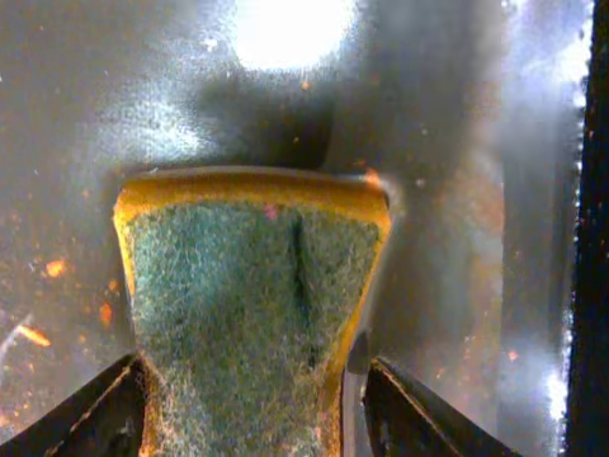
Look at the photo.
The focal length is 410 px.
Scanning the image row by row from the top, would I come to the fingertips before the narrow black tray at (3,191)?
no
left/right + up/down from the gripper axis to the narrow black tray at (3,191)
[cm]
left 5.8 centimeters, up 3.9 centimeters
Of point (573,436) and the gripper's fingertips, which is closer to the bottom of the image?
point (573,436)
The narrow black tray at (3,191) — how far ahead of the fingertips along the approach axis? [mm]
18 millimeters
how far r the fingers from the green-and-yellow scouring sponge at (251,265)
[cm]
3.2 centimeters
